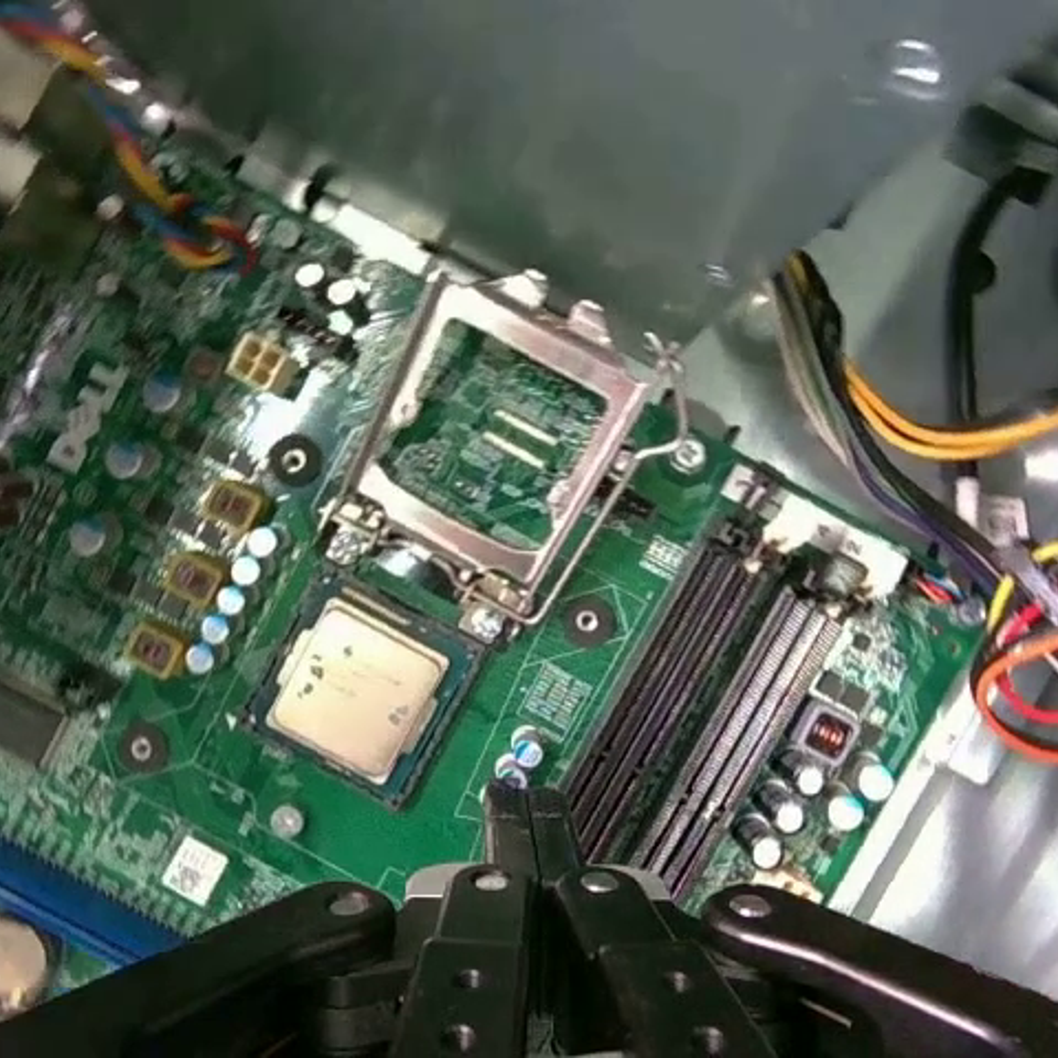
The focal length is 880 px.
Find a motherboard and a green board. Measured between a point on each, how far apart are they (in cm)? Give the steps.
Motherboard: pixel (320, 541), depth ~ 19.8 cm
Green board: pixel (109, 816), depth ~ 20.2 cm
Gap across the image ~ 8.2 cm
Depth gap = 20.2 - 19.8 = 0.4 cm
Distance = sqrt(gap across the image**2 + depth gap**2) = sqrt(8.2**2 + 0.4**2) = 8.2 cm
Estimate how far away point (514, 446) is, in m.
0.197
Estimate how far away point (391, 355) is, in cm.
19.6
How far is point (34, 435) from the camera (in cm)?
19.8
